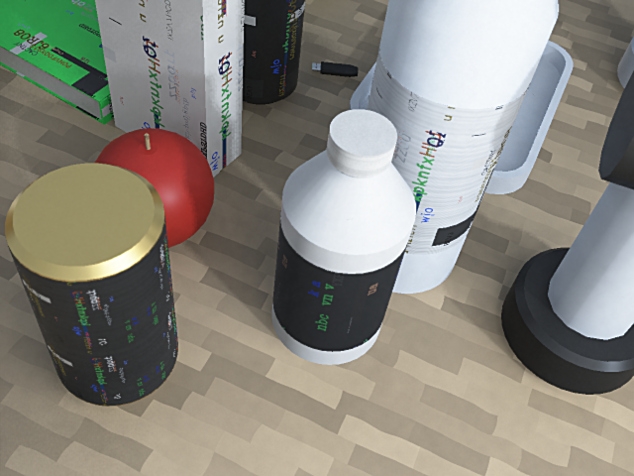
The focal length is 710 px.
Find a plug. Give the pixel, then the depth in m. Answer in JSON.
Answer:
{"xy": [336, 68], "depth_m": 0.567}

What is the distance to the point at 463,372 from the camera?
0.41m

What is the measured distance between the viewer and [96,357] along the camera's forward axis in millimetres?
333

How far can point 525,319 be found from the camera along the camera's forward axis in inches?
15.75

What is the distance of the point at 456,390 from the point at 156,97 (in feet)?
0.85

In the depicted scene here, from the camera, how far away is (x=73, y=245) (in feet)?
0.95

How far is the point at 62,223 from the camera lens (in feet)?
0.97

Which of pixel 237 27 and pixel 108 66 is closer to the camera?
pixel 237 27

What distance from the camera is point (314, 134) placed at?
52.5cm

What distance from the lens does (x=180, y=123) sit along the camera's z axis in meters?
0.46

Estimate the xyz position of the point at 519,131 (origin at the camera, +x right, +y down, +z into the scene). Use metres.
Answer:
(0.156, -0.082, 0.546)

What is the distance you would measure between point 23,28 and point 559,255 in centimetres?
41.9

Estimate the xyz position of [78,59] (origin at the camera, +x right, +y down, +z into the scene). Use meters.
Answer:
(-0.174, -0.130, 0.519)

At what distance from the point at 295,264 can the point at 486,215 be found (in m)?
0.19

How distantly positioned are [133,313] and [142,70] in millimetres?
193

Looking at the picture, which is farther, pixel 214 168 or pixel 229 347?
pixel 214 168

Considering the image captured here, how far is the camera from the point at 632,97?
1.033ft

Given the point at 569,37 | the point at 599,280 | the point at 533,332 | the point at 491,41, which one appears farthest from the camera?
the point at 569,37
